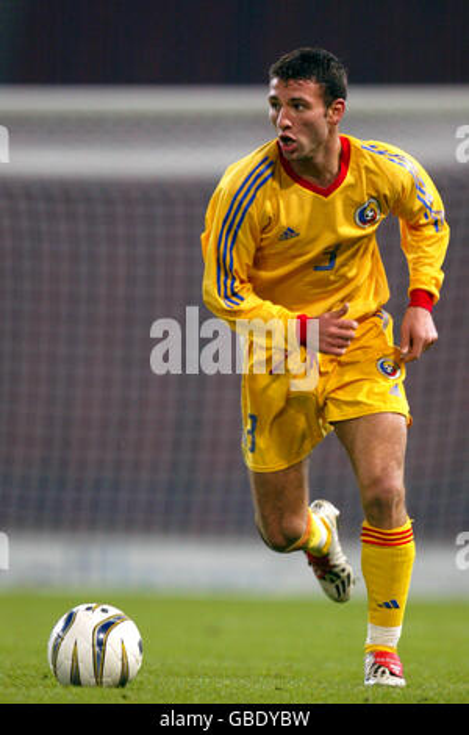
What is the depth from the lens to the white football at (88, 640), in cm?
864.8
